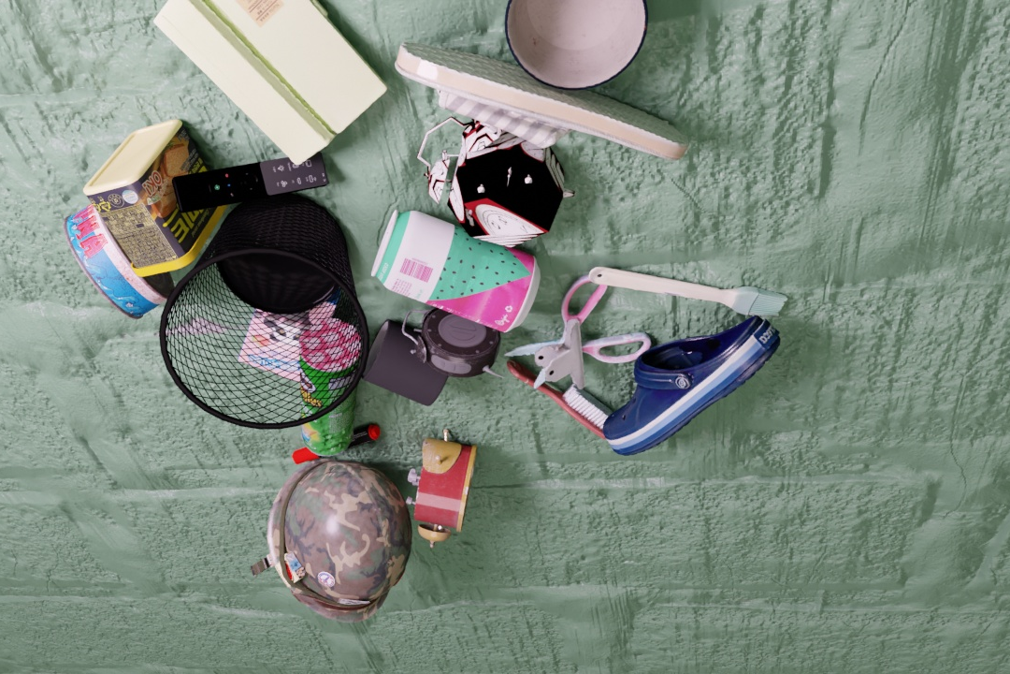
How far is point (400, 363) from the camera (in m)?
1.00
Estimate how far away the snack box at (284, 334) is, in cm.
104.1
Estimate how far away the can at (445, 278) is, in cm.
91.2
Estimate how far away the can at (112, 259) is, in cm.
92.6
